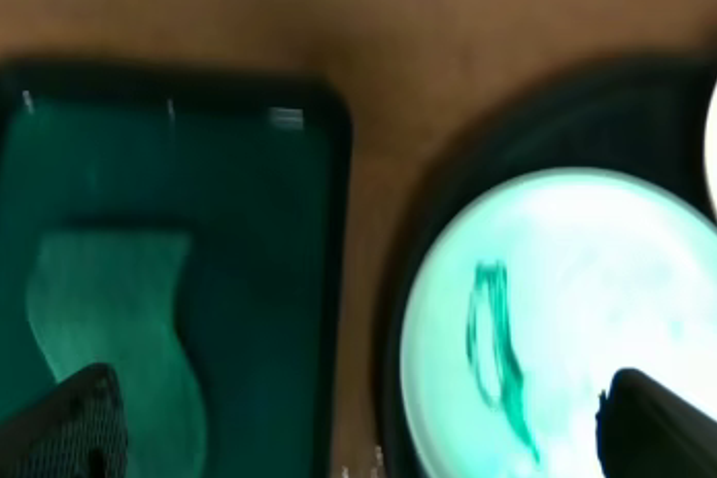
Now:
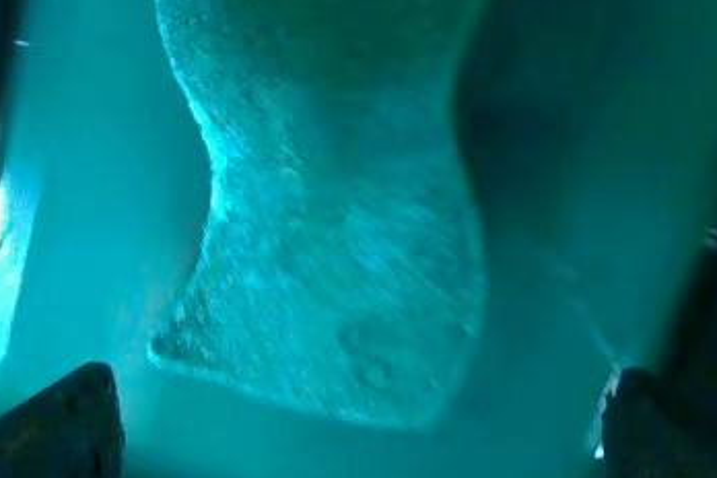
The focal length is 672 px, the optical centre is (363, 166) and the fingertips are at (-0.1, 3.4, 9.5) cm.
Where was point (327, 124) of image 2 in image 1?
[111, 341]
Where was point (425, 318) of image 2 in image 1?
[172, 430]
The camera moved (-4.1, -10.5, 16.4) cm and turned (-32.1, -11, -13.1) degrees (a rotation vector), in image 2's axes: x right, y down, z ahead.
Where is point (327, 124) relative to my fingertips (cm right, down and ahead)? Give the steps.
Match in image 1: (111, 341)
Lens distortion: small
Corrected for the turn = (111, 341) rotated by (32.1, 11, 13.1) degrees = (257, -90)
Disparity in y = -90 - 124 = -214 px
Pixels from centre = -90 - 166 = -256 px
Depth = (focal length · move down - pixels from centre · move ahead) / disparity = (672 · (-10.5) - (-256) · 16.4) / (-214) = (-7056 - (-4198.4)) / (-214) = -2857.6 / (-214) = 13.4 cm
Right of the camera = (x - centre x) · depth / focal length = (327 - 363) · 13.4 / 672 = -0.7 cm
Down from the camera = (y - centre y) · depth / focal length = (124 - 166) · 13.4 / 672 = -0.8 cm
Offset = (right, down, depth) - fingertips = (-0.7, -0.8, 13.4) - (-0.1, 3.4, 9.5) = (-0.6, -4.2, 3.9) cm
Would the fingertips close on that exact spot? no
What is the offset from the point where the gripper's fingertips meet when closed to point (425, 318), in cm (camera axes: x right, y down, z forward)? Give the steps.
Match in image 1: (172, 430)
Lens distortion: small
Corrected for the turn = (172, 430) rotated by (32.1, 11, 13.1) degrees = (304, 7)
Disparity in y = 7 - 318 = -311 px
Pixels from centre = 7 - 166 = -159 px
Depth = (focal length · move down - pixels from centre · move ahead) / disparity = (672 · (-10.5) - (-159) · 16.4) / (-311) = (-7056 - (-2607.6)) / (-311) = -4448.4 / (-311) = 14.3 cm
Right of the camera = (x - centre x) · depth / focal length = (425 - 363) · 14.3 / 672 = 1.3 cm
Down from the camera = (y - centre y) · depth / focal length = (318 - 166) · 14.3 / 672 = 3.2 cm
Offset = (right, down, depth) - fingertips = (1.3, 3.2, 14.3) - (-0.1, 3.4, 9.5) = (1.4, -0.2, 4.8) cm
Would the fingertips close on that exact spot? no
